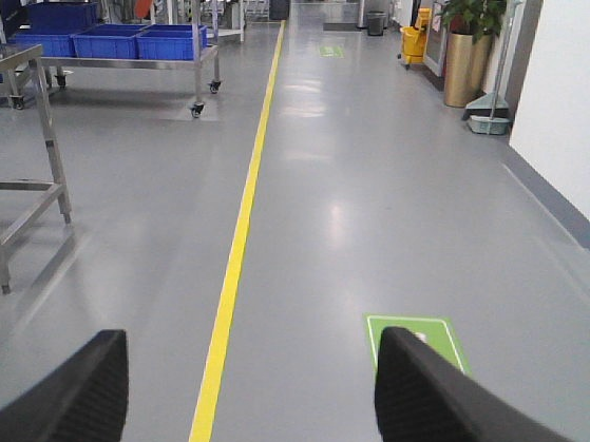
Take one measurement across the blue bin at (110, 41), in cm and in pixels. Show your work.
Physical size ≈ 47.0 cm
Edges: (74, 41), (135, 41)
Size in the image = 135 - 74 = 61 px
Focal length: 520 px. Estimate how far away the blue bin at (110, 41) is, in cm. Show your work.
Depth = focal length × physical size / size in the image = 520 × 47.0 / 61 = 400.7 cm
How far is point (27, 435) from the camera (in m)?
0.075
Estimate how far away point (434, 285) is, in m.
2.006
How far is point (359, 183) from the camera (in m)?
2.872
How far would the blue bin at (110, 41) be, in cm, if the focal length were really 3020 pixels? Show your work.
Depth = focal length × physical size / size in the image = 3020 × 47.0 / 61 = 2326.9 cm
